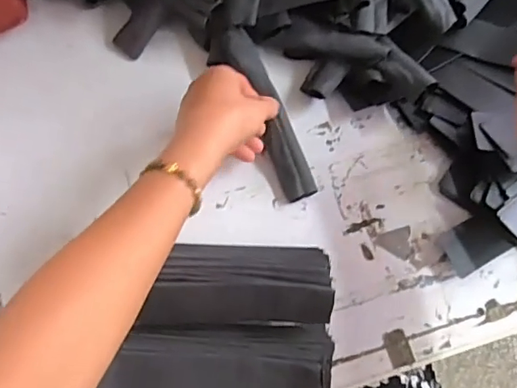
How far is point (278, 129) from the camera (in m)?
0.502
